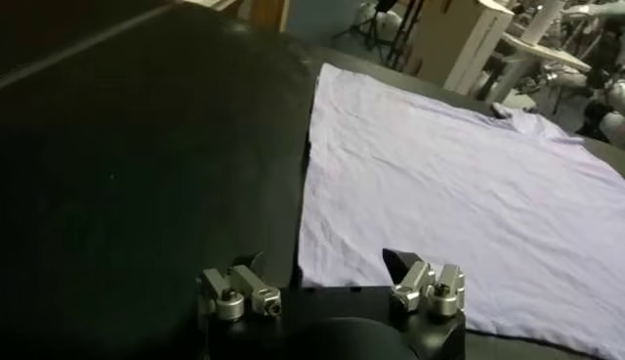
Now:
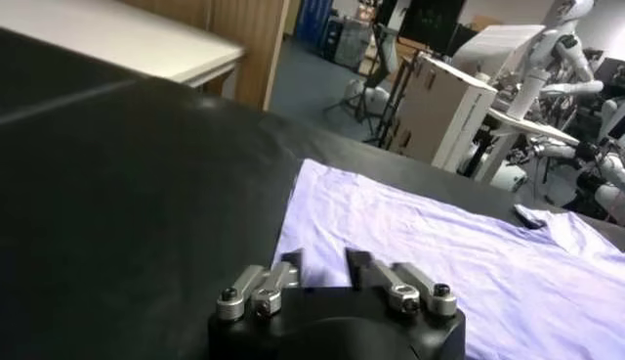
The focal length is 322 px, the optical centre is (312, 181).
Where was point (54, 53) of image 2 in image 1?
out of view
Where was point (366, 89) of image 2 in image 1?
[377, 13]
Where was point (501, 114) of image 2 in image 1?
[515, 39]
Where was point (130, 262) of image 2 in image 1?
[218, 145]
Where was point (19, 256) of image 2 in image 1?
[146, 138]
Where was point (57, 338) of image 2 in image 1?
[190, 185]
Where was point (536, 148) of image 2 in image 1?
[549, 76]
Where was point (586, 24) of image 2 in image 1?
out of view
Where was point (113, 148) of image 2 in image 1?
[177, 65]
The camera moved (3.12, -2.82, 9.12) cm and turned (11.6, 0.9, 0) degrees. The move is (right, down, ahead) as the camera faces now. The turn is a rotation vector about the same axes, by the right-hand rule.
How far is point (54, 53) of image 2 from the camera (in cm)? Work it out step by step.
Same point in image 1: out of view, so can't triangulate
Estimated depth ≈ 51.0 cm
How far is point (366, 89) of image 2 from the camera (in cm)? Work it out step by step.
Same point in image 1: (377, 13)
Lens distortion: small
Without the rotation = (377, 13) rotated by (-11.6, -0.9, 0) degrees = (367, 89)
Shift in x = 367 - 366 = 1 px, too small to triangulate
Estimated depth ≈ 349.6 cm
